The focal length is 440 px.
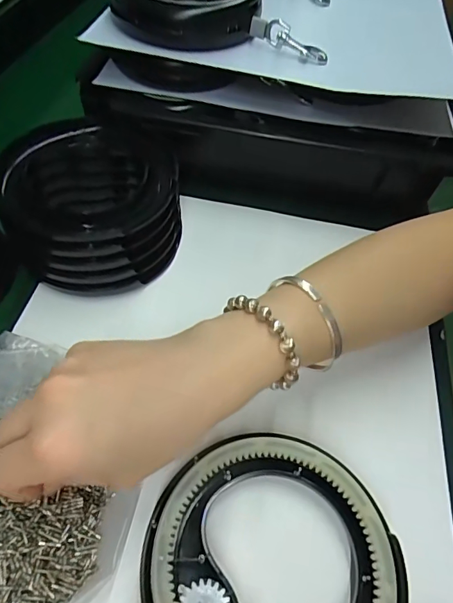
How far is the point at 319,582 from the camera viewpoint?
25.0 cm

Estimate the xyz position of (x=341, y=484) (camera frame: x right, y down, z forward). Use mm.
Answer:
(66, 105, 259)

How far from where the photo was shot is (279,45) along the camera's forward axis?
1.227ft

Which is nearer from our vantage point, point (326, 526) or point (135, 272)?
point (326, 526)

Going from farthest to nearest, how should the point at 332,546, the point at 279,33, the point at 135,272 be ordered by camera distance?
the point at 279,33 → the point at 135,272 → the point at 332,546

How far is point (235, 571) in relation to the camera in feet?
0.83

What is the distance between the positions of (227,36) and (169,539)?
1.214 feet

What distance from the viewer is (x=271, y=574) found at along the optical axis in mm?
253

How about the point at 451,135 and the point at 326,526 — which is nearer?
the point at 326,526

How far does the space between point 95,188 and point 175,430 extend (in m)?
0.24

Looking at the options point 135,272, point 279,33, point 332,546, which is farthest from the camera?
point 279,33

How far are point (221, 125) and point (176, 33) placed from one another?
0.08m

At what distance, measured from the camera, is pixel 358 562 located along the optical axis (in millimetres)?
240

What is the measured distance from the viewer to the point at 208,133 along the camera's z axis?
14.56 inches

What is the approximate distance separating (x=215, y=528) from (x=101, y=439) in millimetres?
109

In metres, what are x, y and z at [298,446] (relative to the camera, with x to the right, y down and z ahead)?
(0.042, 0.086, 0.267)

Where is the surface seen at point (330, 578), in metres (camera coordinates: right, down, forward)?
(0.057, 0.152, 0.251)

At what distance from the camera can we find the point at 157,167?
1.109 feet

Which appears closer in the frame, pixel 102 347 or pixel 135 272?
pixel 102 347

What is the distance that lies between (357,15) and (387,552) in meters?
0.69

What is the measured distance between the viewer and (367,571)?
9.31 inches

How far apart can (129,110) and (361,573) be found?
0.37 metres

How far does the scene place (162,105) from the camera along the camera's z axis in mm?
379
